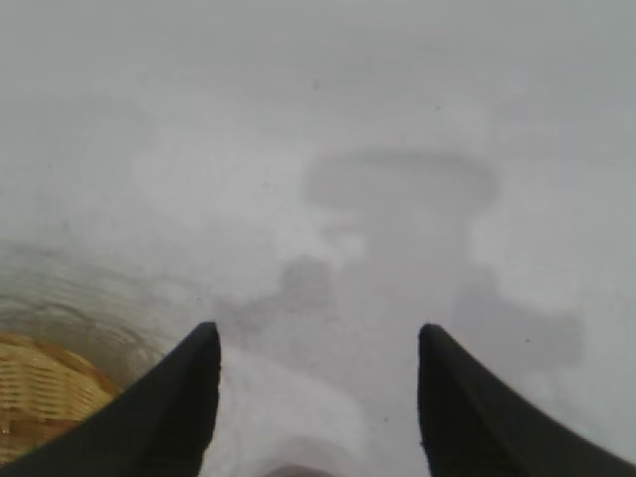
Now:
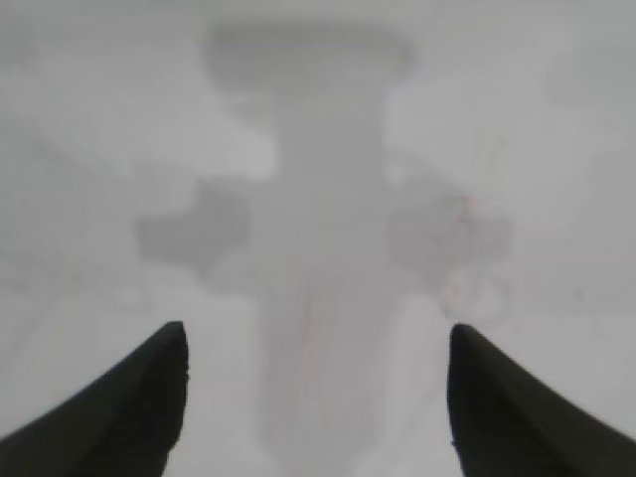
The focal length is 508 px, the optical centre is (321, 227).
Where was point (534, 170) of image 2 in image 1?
out of view
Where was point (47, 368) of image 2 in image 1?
out of view
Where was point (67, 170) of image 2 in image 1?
[400, 310]
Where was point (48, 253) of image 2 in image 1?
[364, 386]
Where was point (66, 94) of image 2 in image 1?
[416, 242]
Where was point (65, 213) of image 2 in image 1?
[389, 349]
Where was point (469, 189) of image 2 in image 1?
out of view
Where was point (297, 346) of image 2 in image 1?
out of view
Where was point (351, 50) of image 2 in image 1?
out of view
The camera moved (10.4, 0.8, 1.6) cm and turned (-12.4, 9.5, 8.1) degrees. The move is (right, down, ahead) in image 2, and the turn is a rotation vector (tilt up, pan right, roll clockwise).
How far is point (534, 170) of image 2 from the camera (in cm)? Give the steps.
Same point in image 1: out of view, so can't triangulate
Depth: about 24.5 cm
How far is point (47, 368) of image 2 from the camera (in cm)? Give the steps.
Same point in image 1: out of view, so can't triangulate
Depth: about 23.4 cm
